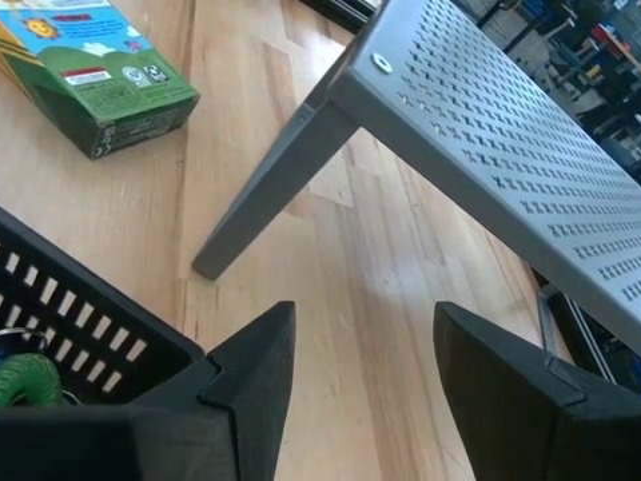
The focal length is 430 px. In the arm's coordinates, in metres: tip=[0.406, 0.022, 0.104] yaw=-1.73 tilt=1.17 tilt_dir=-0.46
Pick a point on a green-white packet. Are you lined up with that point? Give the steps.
Green-white packet: at (83, 74)
Spot straight below the gripper: (198, 439)
Offset right in the image: about -0.105 m
Offset up in the image: about 0.149 m
Image right, in the arm's axes = (cos(yaw), sin(yaw)) = (cos(-1.73), sin(-1.73)) = (-0.159, -0.987)
Image up, in the arm's axes = (-sin(yaw), cos(yaw)) = (0.987, -0.159)
Move = offset right * image right + offset up * image up = -0.105 * (-0.159, -0.987) + 0.149 * (0.987, -0.159) = (0.164, 0.080) m
Target = tip + move = (0.406, 0.022) + (0.164, 0.080) = (0.570, 0.102) m
Length of the move = sqrt(0.164^2 + 0.080^2) = 0.182 m
Lined up (within 0.02 m)? 0.182 >= 0.02, so no
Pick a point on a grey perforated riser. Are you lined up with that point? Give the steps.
Grey perforated riser: at (536, 201)
Spot straight below the gripper: (198, 439)
Offset right in the image: about 0.079 m
Offset up in the image: about 0.074 m
Image right, in the arm's axes = (cos(yaw), sin(yaw)) = (cos(-1.73), sin(-1.73)) = (-0.159, -0.987)
Image up, in the arm's axes = (-sin(yaw), cos(yaw)) = (0.987, -0.159)
Move = offset right * image right + offset up * image up = 0.079 * (-0.159, -0.987) + 0.074 * (0.987, -0.159) = (0.060, -0.090) m
Target = tip + move = (0.406, 0.022) + (0.060, -0.090) = (0.466, -0.068) m
Length of the move = sqrt(0.060^2 + (-0.090)^2) = 0.108 m
Lined up (within 0.02 m)? 0.108 >= 0.02, so no
